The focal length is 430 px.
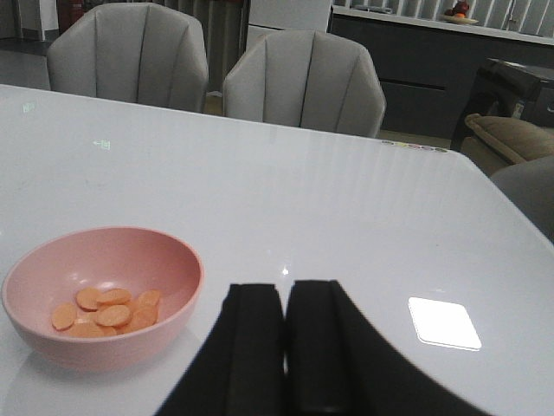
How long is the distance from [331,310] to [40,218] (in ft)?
1.505

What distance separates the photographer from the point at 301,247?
19.40 inches

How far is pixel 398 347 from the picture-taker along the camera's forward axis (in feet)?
1.207

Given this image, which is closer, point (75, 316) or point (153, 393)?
point (153, 393)

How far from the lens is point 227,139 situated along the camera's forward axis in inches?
31.03

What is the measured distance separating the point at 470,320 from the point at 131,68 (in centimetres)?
127.4

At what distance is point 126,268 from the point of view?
38.0cm

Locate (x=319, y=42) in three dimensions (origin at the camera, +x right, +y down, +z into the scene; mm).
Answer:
(139, -478, 1320)

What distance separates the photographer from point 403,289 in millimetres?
447

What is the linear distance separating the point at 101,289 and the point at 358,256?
27.4 cm

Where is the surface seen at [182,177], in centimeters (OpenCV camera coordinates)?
(-13.5, -3.0, 62.1)

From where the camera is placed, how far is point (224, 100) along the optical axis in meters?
1.250

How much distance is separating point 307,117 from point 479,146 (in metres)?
0.671

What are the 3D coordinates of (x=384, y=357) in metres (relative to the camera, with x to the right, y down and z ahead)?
(0.022, 0.031, 0.084)

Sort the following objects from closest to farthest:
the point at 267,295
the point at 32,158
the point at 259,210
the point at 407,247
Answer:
the point at 267,295 < the point at 407,247 < the point at 259,210 < the point at 32,158

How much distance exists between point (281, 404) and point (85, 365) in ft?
0.805

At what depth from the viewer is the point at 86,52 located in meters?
1.312

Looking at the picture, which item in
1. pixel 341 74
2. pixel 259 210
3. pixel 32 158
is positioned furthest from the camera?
pixel 341 74

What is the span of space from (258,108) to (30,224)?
922 mm

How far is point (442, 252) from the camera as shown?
526 millimetres

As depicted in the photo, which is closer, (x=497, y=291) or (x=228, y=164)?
(x=497, y=291)

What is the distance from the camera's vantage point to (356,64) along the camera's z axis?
1.271 metres

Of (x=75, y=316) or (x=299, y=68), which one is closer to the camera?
(x=75, y=316)
